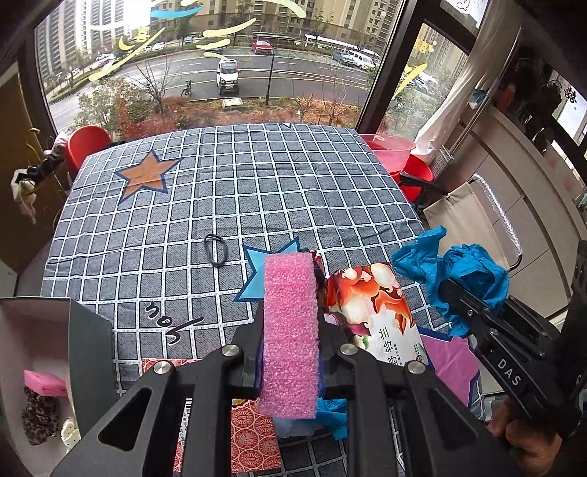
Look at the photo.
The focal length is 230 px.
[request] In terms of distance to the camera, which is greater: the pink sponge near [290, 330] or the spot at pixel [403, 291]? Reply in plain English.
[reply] The spot at pixel [403, 291] is more distant.
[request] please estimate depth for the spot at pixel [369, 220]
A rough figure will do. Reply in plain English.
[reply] The camera is 39 cm from the spot at pixel [369, 220].
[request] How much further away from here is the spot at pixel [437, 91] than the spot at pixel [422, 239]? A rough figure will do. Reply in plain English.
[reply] By about 66 cm.
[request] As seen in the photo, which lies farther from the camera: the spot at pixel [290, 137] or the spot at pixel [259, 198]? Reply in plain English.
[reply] The spot at pixel [290, 137].
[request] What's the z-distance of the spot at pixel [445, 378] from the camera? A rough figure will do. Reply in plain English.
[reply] Around 25 cm.
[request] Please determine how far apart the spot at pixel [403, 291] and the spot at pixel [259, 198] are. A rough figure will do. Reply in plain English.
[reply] Looks like 29 cm.
